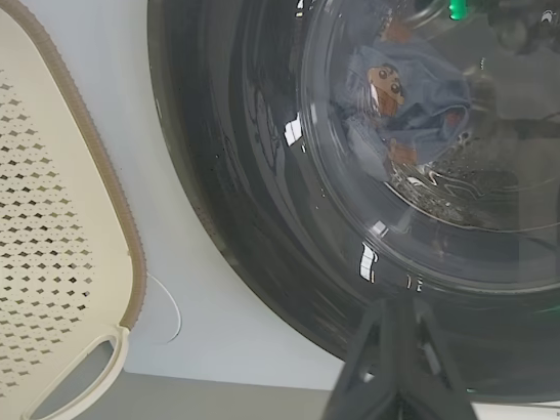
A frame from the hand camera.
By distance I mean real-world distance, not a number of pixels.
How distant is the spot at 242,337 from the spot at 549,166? 33.0 cm
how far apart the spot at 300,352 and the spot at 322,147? 21.6 cm
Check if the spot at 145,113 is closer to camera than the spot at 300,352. yes
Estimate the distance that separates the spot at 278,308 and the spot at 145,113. 18.1 cm
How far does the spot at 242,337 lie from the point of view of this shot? 50.7 cm
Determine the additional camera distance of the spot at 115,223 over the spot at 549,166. 14.3 cm
